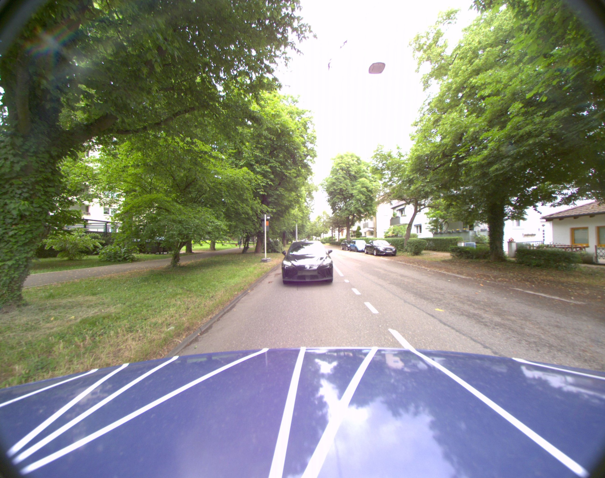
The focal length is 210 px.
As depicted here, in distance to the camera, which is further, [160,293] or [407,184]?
[407,184]

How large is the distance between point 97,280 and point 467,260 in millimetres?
17603

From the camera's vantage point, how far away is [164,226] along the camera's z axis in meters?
6.38

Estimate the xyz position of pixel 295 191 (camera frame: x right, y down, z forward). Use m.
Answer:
(-0.61, -3.65, 15.76)

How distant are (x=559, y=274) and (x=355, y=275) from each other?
7.47m

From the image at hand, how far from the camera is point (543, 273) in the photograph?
27.4 ft

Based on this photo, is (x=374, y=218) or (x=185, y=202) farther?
(x=374, y=218)

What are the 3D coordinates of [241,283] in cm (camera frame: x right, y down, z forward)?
(-218, 148, 747)

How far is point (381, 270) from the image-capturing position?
35.7 feet

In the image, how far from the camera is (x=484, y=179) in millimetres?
7491

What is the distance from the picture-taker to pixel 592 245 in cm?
1241

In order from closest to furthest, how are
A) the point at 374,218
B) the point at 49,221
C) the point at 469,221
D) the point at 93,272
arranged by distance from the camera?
1. the point at 49,221
2. the point at 93,272
3. the point at 469,221
4. the point at 374,218

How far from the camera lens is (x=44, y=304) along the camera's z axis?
4858 mm

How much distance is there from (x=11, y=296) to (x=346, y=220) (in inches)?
1457

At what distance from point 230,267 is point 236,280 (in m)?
3.90

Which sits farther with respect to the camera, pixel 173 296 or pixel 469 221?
pixel 469 221

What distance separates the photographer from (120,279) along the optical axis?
315 inches

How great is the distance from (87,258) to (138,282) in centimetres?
1108

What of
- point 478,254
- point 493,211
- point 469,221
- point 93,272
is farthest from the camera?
point 469,221

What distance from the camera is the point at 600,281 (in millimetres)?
7450

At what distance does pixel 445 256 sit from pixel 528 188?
846 centimetres

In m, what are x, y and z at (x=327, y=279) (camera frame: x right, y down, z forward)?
(0.81, 1.27, 7.15)

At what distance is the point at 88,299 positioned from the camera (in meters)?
5.21
